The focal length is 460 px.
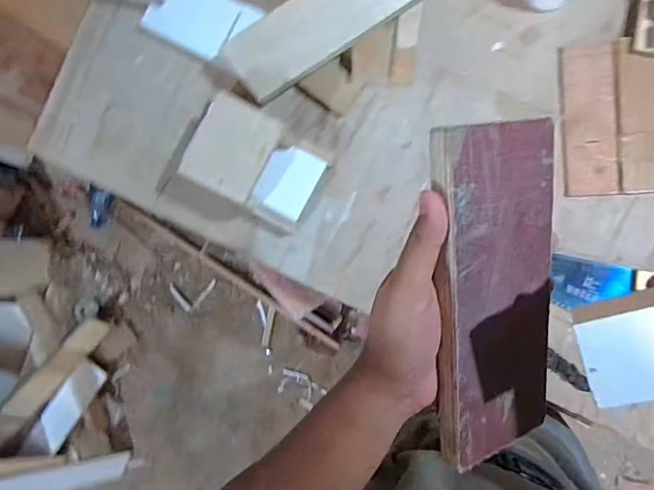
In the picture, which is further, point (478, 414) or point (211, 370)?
point (211, 370)

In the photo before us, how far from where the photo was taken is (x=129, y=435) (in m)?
1.607

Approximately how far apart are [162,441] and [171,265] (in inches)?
24.44

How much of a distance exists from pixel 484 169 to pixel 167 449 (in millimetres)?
1685

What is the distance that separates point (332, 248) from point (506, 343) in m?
0.443

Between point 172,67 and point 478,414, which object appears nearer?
point 478,414

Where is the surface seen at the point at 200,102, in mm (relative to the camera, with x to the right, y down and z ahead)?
(-196, -223, 750)

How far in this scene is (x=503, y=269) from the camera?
10.89 inches

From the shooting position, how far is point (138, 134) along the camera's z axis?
2.450 ft

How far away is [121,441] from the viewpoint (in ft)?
5.252

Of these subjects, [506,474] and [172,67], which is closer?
[506,474]

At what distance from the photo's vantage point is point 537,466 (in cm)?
43.3

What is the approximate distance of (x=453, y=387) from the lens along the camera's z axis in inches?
11.01

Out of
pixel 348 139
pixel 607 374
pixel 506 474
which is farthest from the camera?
pixel 348 139

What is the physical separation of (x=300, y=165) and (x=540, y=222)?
1.474 ft

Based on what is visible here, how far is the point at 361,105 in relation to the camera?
702 millimetres

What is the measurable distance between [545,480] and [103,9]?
887 millimetres

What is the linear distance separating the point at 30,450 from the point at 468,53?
1.771 m

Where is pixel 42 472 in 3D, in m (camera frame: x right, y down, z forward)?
(-0.929, 0.747, 1.542)

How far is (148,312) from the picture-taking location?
1.582 meters

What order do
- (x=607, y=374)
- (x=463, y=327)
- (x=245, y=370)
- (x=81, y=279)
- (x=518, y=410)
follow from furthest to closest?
(x=81, y=279)
(x=245, y=370)
(x=518, y=410)
(x=463, y=327)
(x=607, y=374)

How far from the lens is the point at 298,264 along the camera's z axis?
28.12 inches

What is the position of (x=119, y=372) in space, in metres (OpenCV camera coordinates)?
(-0.695, 0.433, 1.583)
